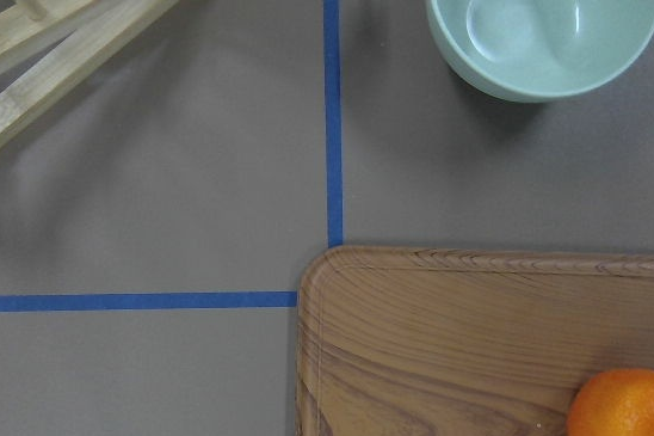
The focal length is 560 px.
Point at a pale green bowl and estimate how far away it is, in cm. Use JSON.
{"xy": [524, 50], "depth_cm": 35.5}
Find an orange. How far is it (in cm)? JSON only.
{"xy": [622, 417], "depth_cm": 30.2}
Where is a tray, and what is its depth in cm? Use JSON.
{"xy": [444, 361], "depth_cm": 34.5}
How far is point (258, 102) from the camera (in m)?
0.35
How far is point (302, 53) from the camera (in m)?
0.35
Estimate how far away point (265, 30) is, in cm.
35.4
